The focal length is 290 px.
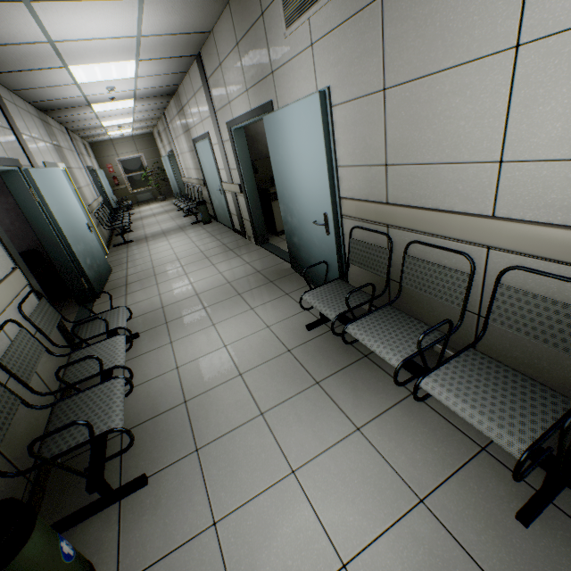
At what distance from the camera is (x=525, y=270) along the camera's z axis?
149 centimetres

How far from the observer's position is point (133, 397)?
256 cm

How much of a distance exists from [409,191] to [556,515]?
1.95 meters

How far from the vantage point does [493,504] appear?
1423 mm

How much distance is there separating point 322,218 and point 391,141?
0.96 metres

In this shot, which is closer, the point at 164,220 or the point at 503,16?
the point at 503,16

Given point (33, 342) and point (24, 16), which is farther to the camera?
point (24, 16)

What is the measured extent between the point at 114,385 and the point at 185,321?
157 centimetres

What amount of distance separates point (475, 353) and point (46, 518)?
2.79 metres

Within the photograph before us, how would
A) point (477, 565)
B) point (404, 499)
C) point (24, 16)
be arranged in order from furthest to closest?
point (24, 16) > point (404, 499) > point (477, 565)

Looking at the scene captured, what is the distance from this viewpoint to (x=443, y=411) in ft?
6.24

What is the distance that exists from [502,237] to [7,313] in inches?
141

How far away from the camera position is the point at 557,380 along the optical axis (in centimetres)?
164

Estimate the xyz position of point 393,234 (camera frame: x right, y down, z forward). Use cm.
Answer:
(89, -43, 237)

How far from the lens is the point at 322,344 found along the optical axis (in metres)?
2.72

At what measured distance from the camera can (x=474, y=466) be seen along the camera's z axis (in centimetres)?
159

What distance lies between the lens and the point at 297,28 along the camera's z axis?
2.49 m

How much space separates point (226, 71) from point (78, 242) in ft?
11.5

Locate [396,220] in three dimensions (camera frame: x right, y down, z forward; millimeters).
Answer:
(864, -503, 2221)

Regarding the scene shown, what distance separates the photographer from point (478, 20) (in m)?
1.38

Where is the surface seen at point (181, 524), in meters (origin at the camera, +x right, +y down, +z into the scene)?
(-0.58, 1.34, 1.60)

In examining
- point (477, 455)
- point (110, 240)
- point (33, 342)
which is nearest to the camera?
point (477, 455)

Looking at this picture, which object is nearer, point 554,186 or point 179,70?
point 554,186
